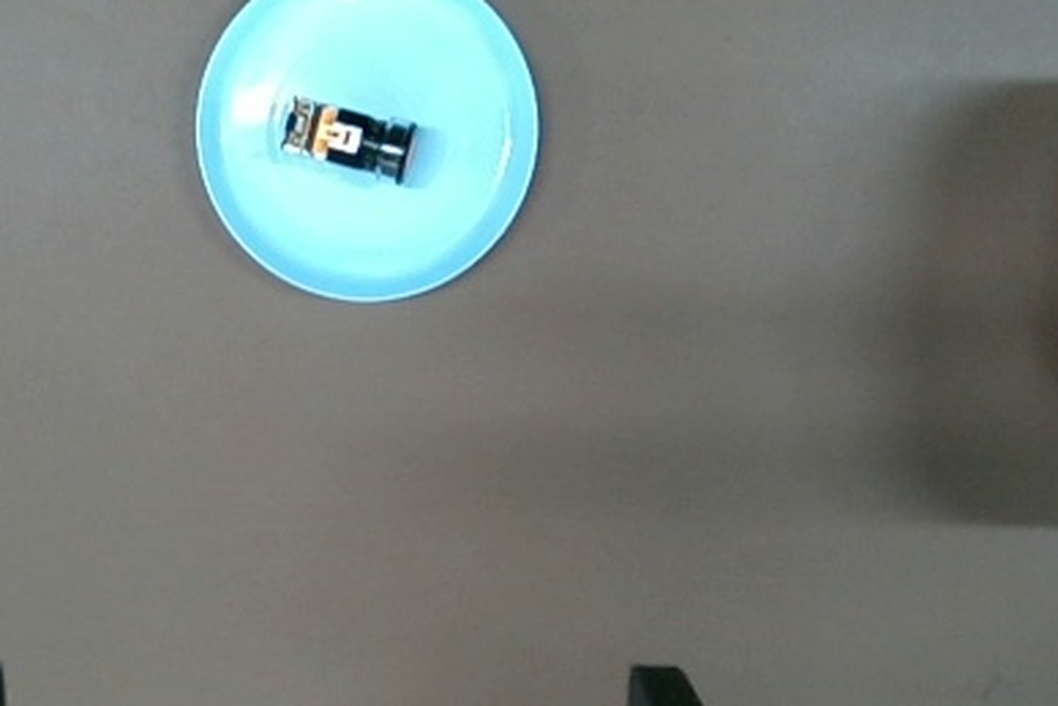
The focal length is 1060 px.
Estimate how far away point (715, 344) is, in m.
0.606
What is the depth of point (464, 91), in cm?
58.0
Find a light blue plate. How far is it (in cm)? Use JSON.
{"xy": [388, 39], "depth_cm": 57.7}
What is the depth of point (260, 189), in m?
0.589
